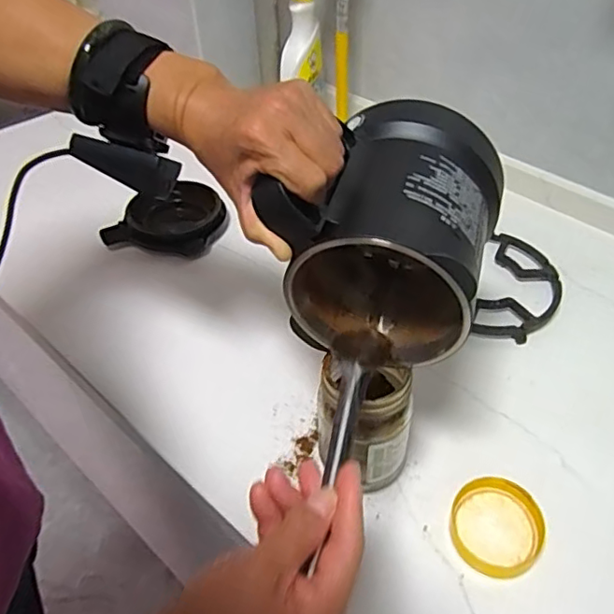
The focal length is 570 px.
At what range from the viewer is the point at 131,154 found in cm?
40.0

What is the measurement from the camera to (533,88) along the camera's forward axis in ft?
2.337

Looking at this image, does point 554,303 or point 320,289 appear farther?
point 554,303

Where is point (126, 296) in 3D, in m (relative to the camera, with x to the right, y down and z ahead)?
(-0.203, -0.015, 0.683)

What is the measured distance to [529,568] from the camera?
0.431m

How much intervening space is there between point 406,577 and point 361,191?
0.294 meters

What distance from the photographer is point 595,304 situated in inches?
25.04

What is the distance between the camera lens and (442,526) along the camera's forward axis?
46.7 cm

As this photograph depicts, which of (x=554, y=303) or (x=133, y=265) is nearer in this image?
(x=554, y=303)

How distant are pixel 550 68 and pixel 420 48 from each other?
18.7 centimetres

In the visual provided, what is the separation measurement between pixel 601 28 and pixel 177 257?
0.576 metres

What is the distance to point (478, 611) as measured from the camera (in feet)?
1.397

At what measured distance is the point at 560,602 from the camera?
0.429 m

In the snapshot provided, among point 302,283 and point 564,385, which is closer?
point 302,283

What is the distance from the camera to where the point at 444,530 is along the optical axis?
46.5cm

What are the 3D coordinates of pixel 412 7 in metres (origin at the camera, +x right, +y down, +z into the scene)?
(0.148, -0.422, 0.763)

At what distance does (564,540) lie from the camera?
0.458m

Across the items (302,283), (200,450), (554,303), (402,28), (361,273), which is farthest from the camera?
(402,28)

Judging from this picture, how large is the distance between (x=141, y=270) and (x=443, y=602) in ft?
1.585

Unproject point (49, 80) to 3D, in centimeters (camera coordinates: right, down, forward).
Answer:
(-16.1, -14.4, 37.2)

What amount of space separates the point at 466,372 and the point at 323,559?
0.329 metres

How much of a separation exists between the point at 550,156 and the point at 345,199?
19.93 inches

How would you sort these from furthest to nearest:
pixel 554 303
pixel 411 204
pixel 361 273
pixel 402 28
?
pixel 402 28 > pixel 554 303 > pixel 361 273 > pixel 411 204
